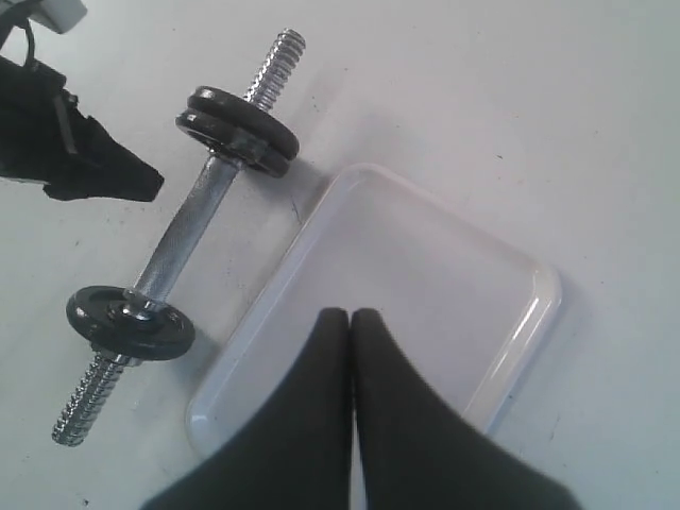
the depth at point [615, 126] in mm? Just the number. 436
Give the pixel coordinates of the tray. [425, 267]
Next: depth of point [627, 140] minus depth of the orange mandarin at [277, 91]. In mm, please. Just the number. No orange mandarin visible.
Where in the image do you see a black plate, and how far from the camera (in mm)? [236, 113], 355 mm
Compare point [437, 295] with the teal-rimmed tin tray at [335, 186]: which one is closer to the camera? Not visible.
